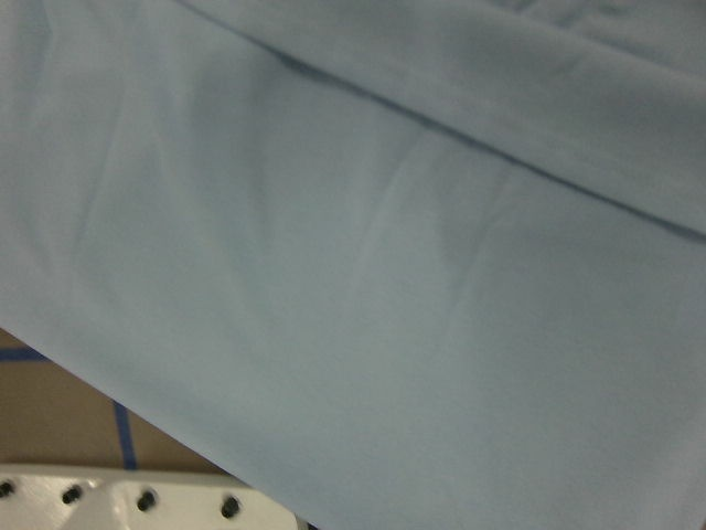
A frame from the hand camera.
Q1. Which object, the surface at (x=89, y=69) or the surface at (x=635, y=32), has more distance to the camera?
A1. In this photo, of the surface at (x=89, y=69) and the surface at (x=635, y=32), the more distant one is the surface at (x=89, y=69).

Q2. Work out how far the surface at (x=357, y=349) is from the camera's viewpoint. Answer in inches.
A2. The camera sees the surface at (x=357, y=349) at a depth of 10.9 inches.

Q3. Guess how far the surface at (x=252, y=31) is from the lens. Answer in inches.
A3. Seen from the camera, the surface at (x=252, y=31) lies at a depth of 10.9 inches.

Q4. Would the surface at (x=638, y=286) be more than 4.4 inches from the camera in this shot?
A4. yes

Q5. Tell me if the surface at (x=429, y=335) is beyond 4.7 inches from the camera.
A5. yes

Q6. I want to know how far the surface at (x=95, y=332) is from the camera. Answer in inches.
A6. As far as I can tell, the surface at (x=95, y=332) is 12.8 inches from the camera.

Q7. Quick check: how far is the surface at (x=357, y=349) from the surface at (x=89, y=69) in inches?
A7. Taking depth into account, the surface at (x=357, y=349) and the surface at (x=89, y=69) are 9.3 inches apart.

